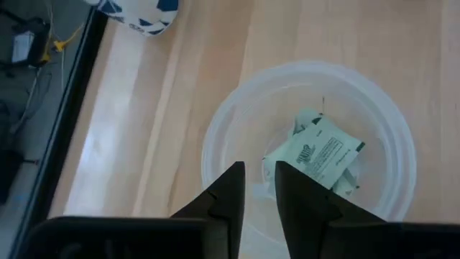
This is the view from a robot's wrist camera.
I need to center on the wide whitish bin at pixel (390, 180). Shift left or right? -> right
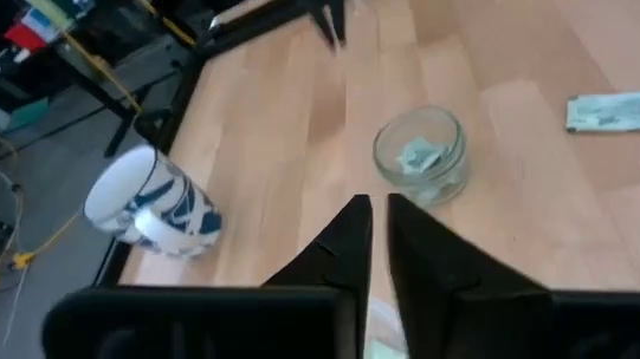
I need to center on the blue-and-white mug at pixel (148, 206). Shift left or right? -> left
